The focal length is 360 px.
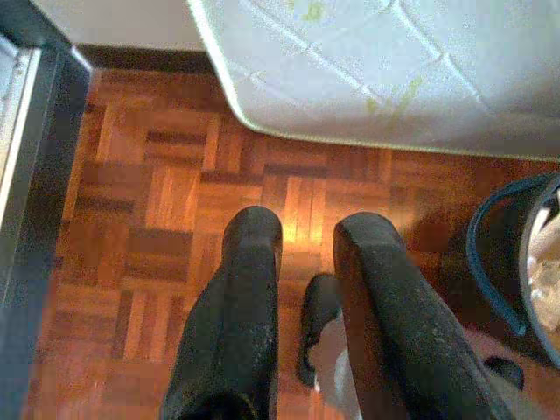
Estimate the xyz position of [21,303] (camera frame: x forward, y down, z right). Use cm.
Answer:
(59.3, 16.3, -44.5)

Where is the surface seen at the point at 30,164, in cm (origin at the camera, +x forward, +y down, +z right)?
(59.5, -7.5, -43.1)

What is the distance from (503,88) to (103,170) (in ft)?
2.229

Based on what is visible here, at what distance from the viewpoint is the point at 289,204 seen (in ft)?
2.176

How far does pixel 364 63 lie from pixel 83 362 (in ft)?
2.224

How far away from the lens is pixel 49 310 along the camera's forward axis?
642 millimetres

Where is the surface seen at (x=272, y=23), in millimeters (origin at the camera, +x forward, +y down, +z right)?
(359, -191, -10)

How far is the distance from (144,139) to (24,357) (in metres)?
0.445

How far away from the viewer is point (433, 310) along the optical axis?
62 millimetres

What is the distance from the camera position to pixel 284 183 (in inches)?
26.34

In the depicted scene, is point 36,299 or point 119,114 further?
point 119,114

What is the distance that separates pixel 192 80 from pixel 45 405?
0.658 meters

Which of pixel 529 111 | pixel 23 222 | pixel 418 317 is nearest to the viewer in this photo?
pixel 418 317

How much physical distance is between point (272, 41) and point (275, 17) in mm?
39

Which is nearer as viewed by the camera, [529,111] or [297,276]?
[529,111]

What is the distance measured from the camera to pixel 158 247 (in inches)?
25.84

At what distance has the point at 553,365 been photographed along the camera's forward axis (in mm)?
355

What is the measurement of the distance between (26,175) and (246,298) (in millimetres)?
683

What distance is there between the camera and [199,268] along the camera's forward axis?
0.649 m

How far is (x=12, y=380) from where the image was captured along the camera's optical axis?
59.4cm

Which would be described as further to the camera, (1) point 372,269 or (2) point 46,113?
(2) point 46,113

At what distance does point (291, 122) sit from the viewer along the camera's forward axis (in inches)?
23.63

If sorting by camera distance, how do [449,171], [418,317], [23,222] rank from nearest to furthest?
1. [418,317]
2. [23,222]
3. [449,171]
